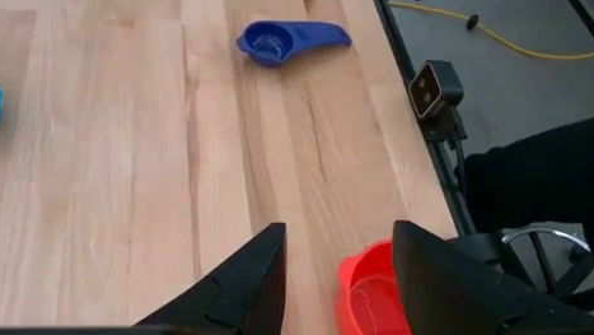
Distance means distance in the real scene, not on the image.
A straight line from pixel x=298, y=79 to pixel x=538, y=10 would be 212.4 centimetres long.
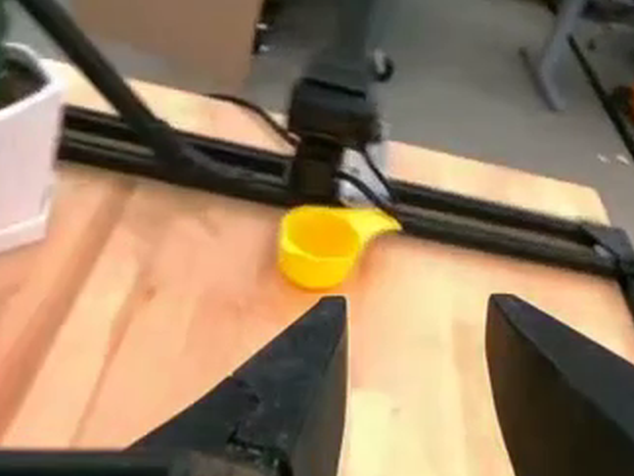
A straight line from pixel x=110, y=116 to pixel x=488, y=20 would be 370.9 centimetres long.
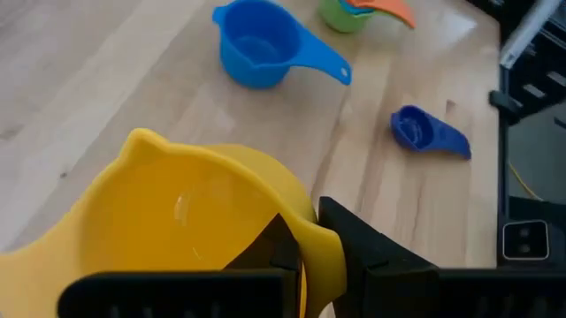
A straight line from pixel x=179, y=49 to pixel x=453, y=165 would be 33.8 centimetres long.
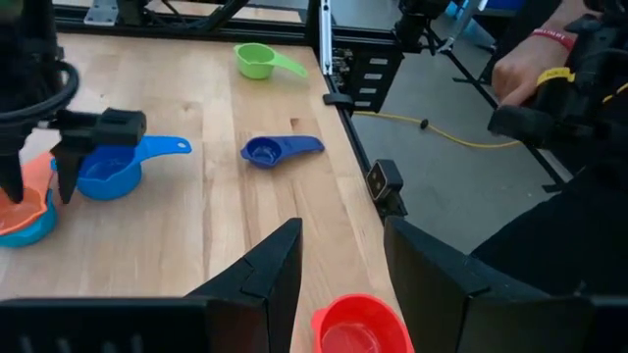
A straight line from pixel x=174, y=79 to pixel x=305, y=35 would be 30.8 centimetres long.
